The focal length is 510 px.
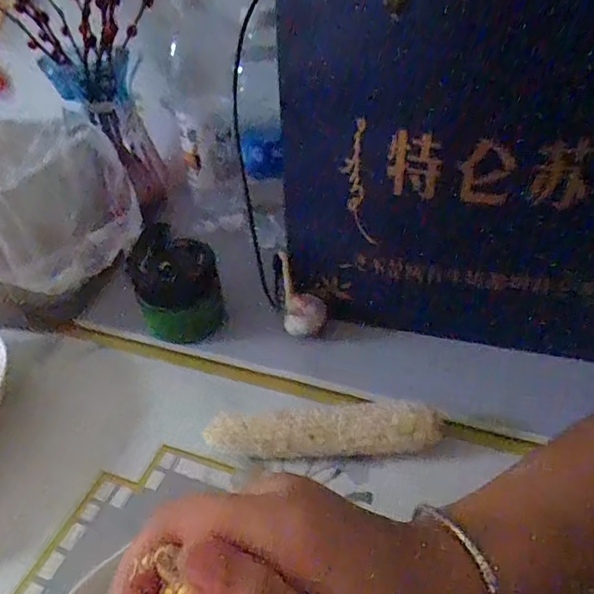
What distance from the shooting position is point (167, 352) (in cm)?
43.5

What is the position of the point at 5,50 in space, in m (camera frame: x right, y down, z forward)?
(-0.370, -0.312, 0.642)

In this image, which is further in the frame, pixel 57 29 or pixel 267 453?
pixel 57 29

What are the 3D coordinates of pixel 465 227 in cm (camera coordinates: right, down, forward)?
(11.4, -4.7, 34.2)

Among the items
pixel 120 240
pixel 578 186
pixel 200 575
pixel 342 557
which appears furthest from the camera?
pixel 120 240

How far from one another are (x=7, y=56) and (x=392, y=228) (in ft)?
1.909

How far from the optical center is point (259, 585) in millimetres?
155

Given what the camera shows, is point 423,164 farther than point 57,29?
No

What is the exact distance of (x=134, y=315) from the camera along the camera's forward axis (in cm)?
43.9

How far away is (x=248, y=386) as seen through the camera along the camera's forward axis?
39.7 cm

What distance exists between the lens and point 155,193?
0.576 metres

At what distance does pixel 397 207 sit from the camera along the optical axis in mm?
349

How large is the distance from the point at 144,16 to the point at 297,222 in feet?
1.000

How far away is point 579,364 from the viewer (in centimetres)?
40.1

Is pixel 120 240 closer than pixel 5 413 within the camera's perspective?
No

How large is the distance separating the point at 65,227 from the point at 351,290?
0.238m

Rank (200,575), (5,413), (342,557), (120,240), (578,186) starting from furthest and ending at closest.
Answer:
(120,240)
(5,413)
(578,186)
(342,557)
(200,575)

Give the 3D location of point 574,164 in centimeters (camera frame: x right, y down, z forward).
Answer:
(15.9, -7.6, 29.1)

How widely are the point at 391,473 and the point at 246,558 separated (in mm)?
198

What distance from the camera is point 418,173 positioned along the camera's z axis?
0.323 m

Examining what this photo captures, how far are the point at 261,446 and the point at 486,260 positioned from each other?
20.2cm

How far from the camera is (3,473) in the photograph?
0.353 metres

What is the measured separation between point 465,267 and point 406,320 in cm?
7.7
